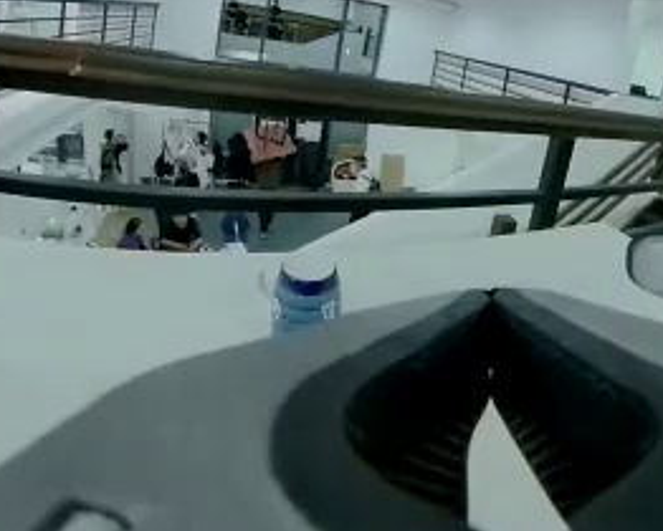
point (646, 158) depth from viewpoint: 2809 mm
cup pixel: (307, 289)
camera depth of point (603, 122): 720 mm
